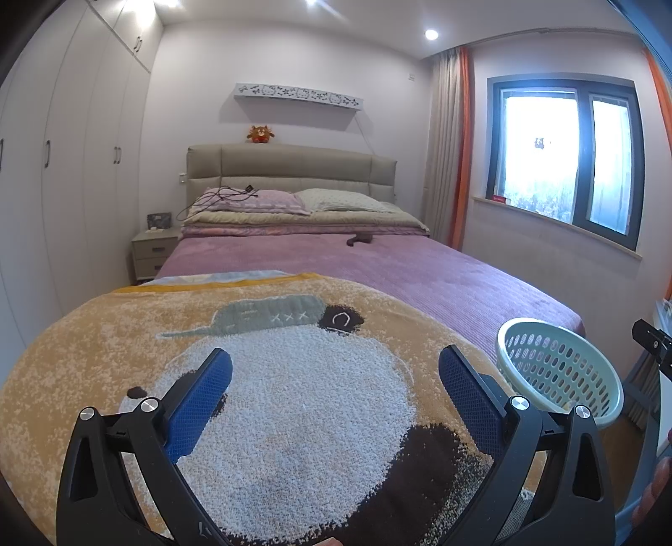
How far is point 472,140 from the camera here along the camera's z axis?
6.176 feet

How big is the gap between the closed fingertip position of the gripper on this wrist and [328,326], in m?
0.15

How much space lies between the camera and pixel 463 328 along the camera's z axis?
674 mm

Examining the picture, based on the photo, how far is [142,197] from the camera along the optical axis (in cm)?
162.8

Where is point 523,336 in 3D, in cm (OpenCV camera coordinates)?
(33.7, 10.4, 36.6)

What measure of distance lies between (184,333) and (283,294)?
139 mm

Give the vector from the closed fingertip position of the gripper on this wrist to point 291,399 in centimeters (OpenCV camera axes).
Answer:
(-3.5, 6.0, 5.6)

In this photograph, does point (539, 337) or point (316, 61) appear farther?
point (316, 61)

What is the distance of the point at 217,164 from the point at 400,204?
5.852 ft

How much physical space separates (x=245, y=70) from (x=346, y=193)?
144.0 cm

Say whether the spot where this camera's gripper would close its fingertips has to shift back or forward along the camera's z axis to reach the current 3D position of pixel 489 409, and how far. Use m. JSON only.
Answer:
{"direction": "back", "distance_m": 0.068}

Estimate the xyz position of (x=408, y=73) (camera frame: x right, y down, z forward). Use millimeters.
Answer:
(766, -2206, 2040)

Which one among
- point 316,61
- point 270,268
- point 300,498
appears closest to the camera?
point 300,498

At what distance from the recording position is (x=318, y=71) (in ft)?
5.75

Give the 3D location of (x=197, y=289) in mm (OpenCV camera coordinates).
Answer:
(-200, 15, 331)

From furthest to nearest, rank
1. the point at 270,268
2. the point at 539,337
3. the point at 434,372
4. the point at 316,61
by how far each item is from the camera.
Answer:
the point at 316,61
the point at 270,268
the point at 539,337
the point at 434,372

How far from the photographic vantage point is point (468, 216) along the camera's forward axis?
2111 millimetres

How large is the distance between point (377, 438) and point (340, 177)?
2.17 metres

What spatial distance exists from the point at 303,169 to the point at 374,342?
1.96m

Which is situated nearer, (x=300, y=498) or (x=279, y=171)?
(x=300, y=498)

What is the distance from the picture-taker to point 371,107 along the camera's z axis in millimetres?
2075

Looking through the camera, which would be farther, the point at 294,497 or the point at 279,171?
the point at 279,171

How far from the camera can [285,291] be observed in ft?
1.11

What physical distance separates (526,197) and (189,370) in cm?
232.1

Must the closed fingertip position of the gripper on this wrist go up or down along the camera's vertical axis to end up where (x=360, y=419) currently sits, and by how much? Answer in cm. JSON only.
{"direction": "down", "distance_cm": 7.1}

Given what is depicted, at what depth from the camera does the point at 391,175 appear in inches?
89.64

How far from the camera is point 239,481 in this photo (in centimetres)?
11.6
